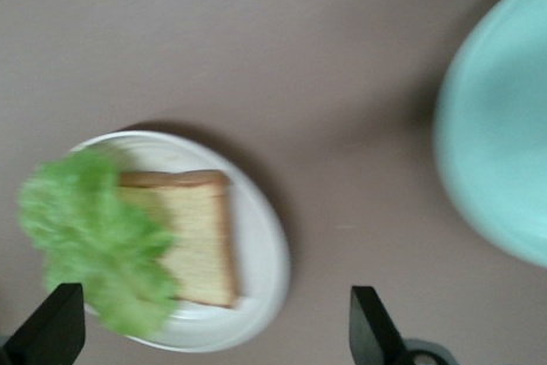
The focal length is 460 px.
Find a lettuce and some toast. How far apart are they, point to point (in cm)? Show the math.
Lettuce: at (99, 241), depth ≈ 34.5 cm
Toast: at (187, 200), depth ≈ 32.9 cm
Offset across the image ≈ 7.7 cm
Depth offset = 34.5 - 32.9 = 1.6 cm
Distance = √(offset across the image² + depth offset²) = √(7.7² + 1.6²) = 7.9 cm
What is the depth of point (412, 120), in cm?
29.2
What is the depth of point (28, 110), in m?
0.362
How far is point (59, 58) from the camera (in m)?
0.338
